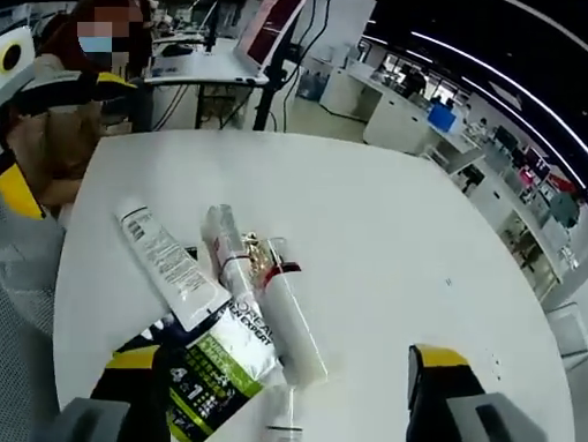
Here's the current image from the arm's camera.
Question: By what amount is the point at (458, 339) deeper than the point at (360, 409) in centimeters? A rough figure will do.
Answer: 10 cm

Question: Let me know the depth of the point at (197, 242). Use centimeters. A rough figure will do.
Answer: 28 cm

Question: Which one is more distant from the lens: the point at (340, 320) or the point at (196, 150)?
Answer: The point at (196, 150)

